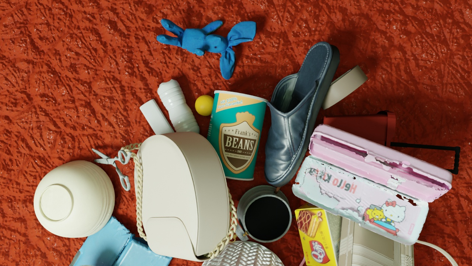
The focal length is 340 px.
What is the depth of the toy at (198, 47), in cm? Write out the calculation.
Edge pixels: (156, 36), (254, 36)
Physical span ≈ 18.3 cm
Span in pixels = 254 - 156 = 98 px
Distance from the camera = focal length × physical span / span in pixels = 340 × 18.3 / 98 = 63.5 cm
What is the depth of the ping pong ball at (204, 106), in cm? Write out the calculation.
Edge pixels: (204, 94), (204, 116)
Physical span ≈ 4.0 cm
Span in pixels = 116 - 94 = 22 px
Distance from the camera = focal length × physical span / span in pixels = 340 × 4.0 / 22 = 61.8 cm
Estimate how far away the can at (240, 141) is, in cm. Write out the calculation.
Edge pixels: (241, 93), (227, 178)
Physical span ≈ 15.7 cm
Span in pixels = √((241 - 227)² + (178 - 93)²) = 86 px
Distance from the camera = focal length × physical span / span in pixels = 340 × 15.7 / 86 = 62.1 cm
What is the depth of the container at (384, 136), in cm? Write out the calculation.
Edge pixels: (325, 116), (458, 168)
Physical span ≈ 25.1 cm
Span in pixels = √((458 - 325)² + (168 - 116)²) = 143 px
Distance from the camera = focal length × physical span / span in pixels = 340 × 25.1 / 143 = 59.7 cm
